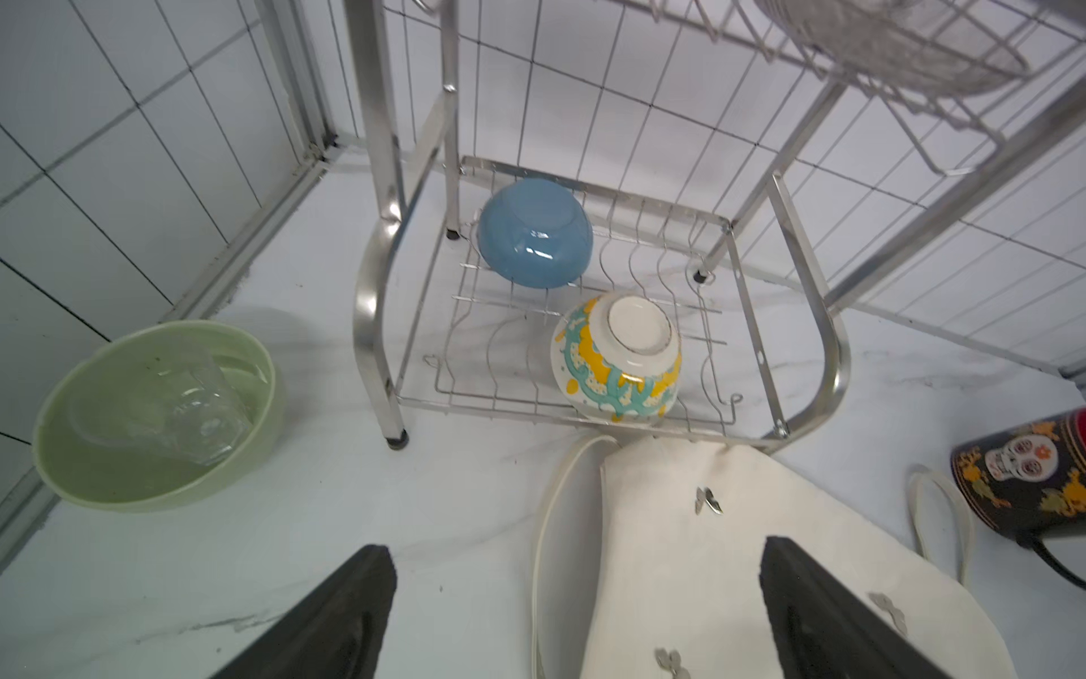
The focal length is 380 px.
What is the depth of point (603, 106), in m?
0.382
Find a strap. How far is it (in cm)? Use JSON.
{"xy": [590, 442], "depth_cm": 32.3}
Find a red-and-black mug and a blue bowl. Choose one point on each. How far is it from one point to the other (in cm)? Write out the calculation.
Red-and-black mug: at (993, 460), depth ≈ 39.3 cm
Blue bowl: at (533, 222), depth ≈ 32.2 cm
Gap in the image plane ≈ 51.3 cm
Depth gap = 39.3 − 32.2 = 7.1 cm
Total distance = √(gap in the image plane² + depth gap²) = √(51.3² + 7.1²) = 51.8 cm
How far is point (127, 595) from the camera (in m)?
0.223
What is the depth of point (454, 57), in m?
0.286
